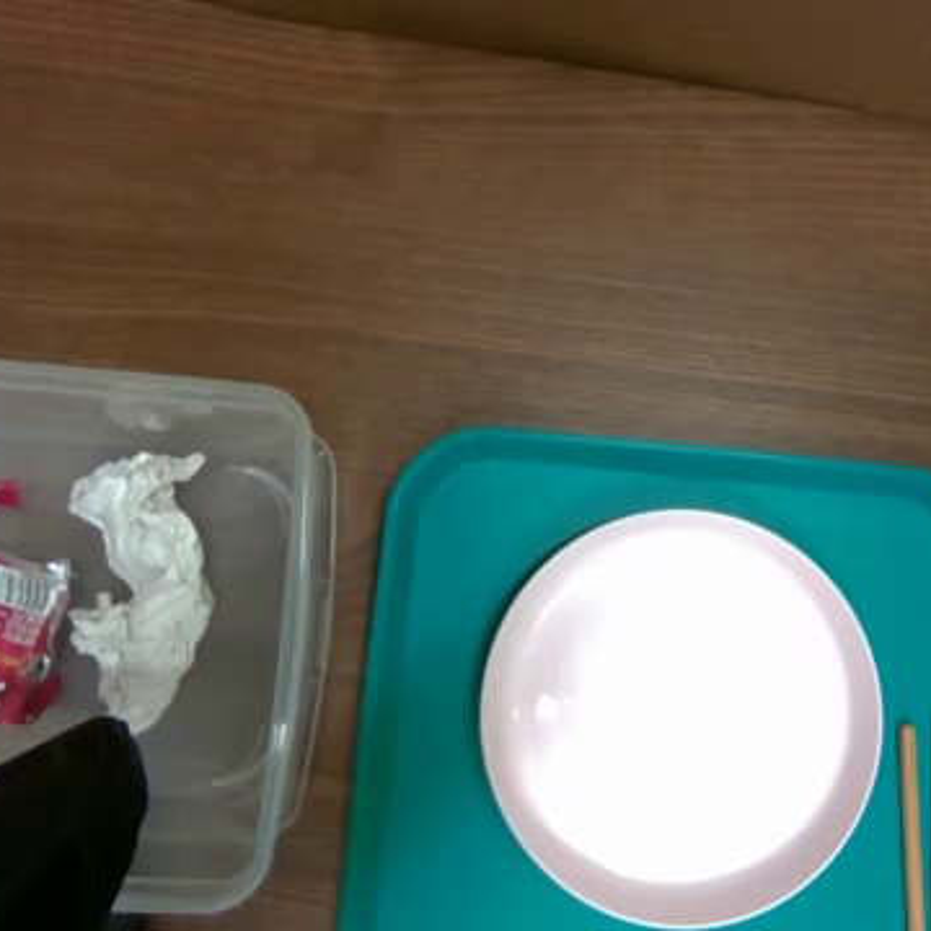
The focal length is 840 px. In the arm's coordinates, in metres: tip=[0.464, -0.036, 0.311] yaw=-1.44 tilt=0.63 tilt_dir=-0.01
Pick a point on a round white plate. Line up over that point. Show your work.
Round white plate: at (684, 696)
Where the gripper would land: (476, 646)
Offset right in the image ≈ 0.099 m
Offset up in the image ≈ -0.023 m
Image right, in the arm's axes = (cos(yaw), sin(yaw)) = (cos(-1.44), sin(-1.44)) = (0.130, -0.991)
Image up, in the arm's axes = (-sin(yaw), cos(yaw)) = (0.991, 0.130)
Move = offset right × image right + offset up × image up = 0.099 × (0.130, -0.991) + (-0.023) × (0.991, 0.130) = (-0.010, -0.101) m
Target = tip + move = (0.464, -0.036) + (-0.010, -0.101) = (0.454, -0.137) m
Distance to move = √((-0.010)² + (-0.101)²) = 0.101 m
Lined up before the move (within 0.02 m)? 0.101 ≥ 0.02, so no
